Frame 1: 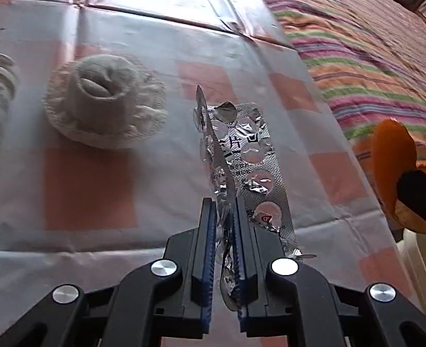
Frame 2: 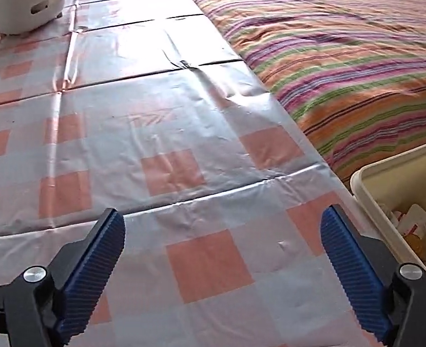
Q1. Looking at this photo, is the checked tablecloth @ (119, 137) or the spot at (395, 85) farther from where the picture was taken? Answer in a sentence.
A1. Between the checked tablecloth @ (119, 137) and the spot at (395, 85), the one lying at greater depth is the spot at (395, 85).

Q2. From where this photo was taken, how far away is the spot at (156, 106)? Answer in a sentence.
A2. In camera coordinates, the spot at (156, 106) has a depth of 0.397 m.

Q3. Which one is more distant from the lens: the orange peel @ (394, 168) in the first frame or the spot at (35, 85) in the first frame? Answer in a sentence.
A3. Comparing the spot at (35, 85) in the first frame and the orange peel @ (394, 168) in the first frame, the more distant object is the spot at (35, 85) in the first frame.

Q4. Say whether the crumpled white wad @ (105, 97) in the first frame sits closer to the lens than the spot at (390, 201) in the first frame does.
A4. no

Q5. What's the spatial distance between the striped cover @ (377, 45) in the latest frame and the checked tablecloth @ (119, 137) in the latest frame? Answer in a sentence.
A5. The real-world distance between the striped cover @ (377, 45) in the latest frame and the checked tablecloth @ (119, 137) in the latest frame is approximately 0.529 m.

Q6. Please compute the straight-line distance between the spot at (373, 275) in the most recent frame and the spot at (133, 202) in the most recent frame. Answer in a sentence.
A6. Going straight from the spot at (373, 275) in the most recent frame to the spot at (133, 202) in the most recent frame covers 0.239 m.

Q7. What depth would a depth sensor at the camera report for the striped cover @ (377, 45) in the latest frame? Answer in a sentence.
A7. The striped cover @ (377, 45) in the latest frame sits 0.543 m from the camera.

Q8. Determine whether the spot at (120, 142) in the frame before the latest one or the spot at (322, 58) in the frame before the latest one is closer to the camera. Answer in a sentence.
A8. Between the spot at (120, 142) in the frame before the latest one and the spot at (322, 58) in the frame before the latest one, the one closer to the camera is the spot at (120, 142) in the frame before the latest one.

